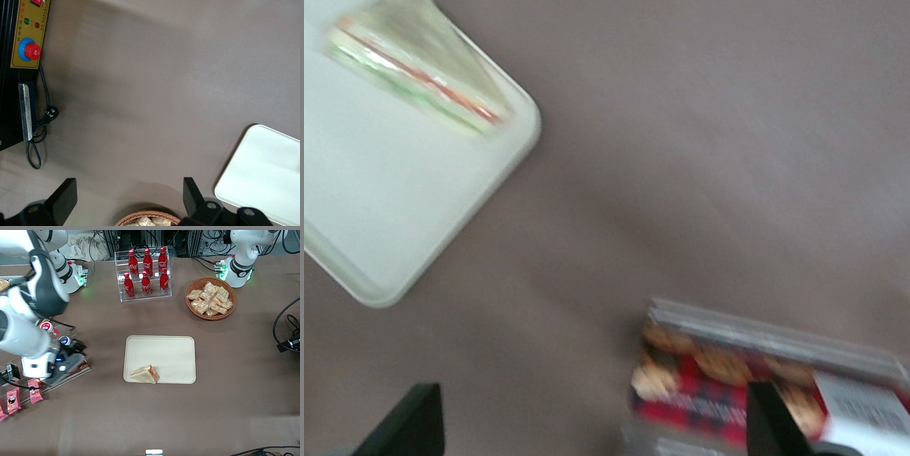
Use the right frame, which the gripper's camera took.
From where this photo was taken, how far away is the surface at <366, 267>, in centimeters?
Depth: 54.0 cm.

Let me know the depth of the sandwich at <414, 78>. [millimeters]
429 mm, roughly.

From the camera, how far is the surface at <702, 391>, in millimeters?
Its depth is about 392 mm.

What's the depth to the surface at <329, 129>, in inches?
It's 20.6 in away.

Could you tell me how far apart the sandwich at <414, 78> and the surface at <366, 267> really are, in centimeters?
About 21.3 cm.

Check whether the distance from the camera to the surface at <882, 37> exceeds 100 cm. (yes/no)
No

